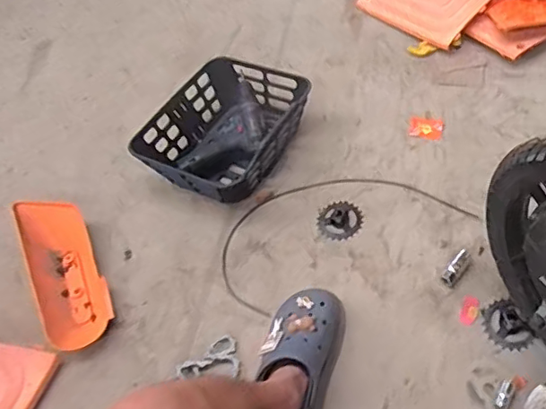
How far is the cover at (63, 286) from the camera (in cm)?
97.8
